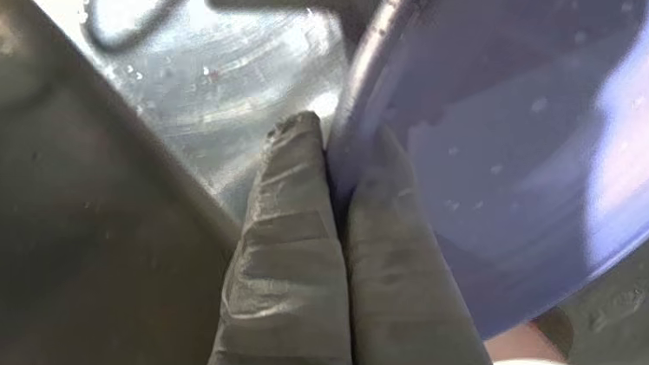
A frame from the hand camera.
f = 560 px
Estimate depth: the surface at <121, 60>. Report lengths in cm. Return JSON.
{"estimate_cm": 22.9}
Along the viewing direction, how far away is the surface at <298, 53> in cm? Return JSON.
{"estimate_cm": 22.9}
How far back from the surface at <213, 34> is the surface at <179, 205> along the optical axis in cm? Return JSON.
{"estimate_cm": 4.2}
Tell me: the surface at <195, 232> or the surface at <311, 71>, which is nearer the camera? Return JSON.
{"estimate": "surface at <311, 71>"}
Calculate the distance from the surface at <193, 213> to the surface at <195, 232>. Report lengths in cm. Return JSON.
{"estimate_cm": 1.1}
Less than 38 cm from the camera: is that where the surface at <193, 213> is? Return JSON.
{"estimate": true}
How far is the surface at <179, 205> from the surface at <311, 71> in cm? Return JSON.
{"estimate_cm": 9.1}
